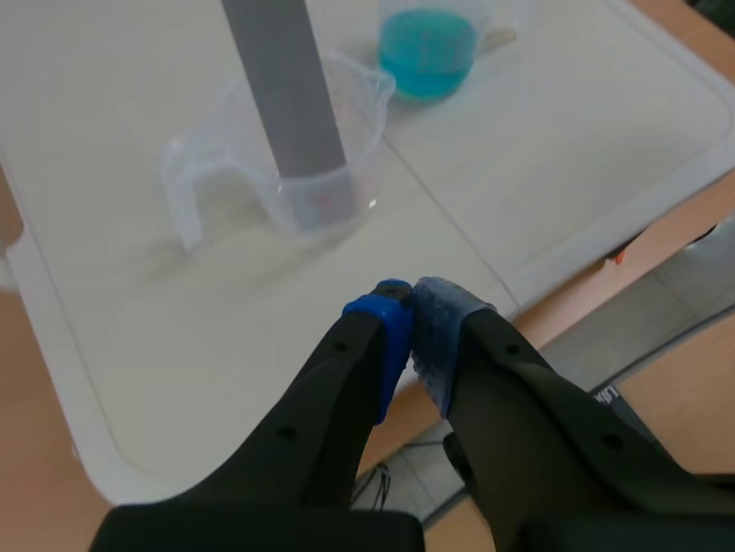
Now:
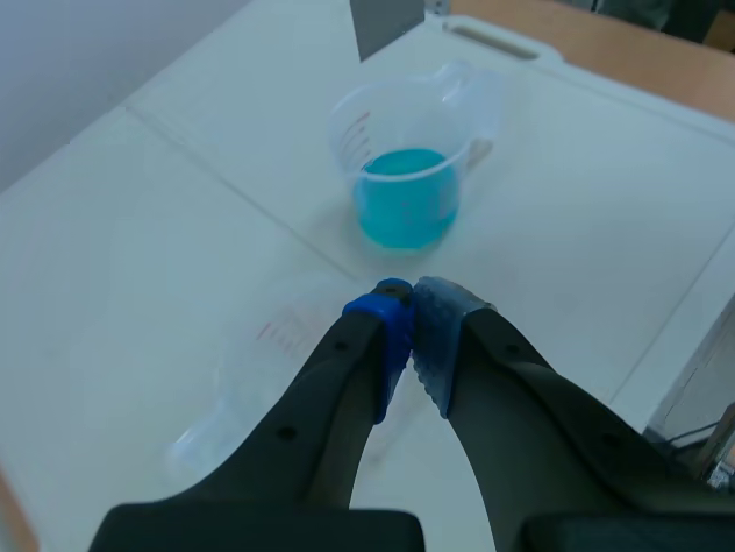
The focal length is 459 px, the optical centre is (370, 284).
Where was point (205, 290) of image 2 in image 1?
[224, 80]
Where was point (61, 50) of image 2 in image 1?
out of view
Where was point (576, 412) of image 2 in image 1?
on the gripper
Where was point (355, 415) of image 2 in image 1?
on the gripper
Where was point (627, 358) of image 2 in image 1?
[566, 227]
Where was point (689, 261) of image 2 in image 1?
[645, 172]
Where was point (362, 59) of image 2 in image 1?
out of view
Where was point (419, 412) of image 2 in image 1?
[382, 220]
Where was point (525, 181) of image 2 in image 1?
[535, 72]
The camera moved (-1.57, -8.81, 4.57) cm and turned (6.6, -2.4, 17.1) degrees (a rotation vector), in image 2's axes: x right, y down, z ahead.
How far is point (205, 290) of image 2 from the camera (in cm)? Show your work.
In image 1: (224, 80)
Lens distortion: small
Without the rotation = (224, 80) rotated by (-6.6, 2.4, -17.1) degrees = (207, 188)
Disparity in y = 188 − 290 = -102 px
Pixels from centre = 188 − 284 = -96 px
Depth = (focal length × move down − pixels from centre × move ahead) / disparity = (459 × (-8.81) − (-96) × 4.57) / (-102) = (-4043.79 − (-438.72)) / (-102) = -3605.07 / (-102) = 35.3 cm
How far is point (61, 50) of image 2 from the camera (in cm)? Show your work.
In image 1: out of view, so can't triangulate
Depth ≈ 52.5 cm
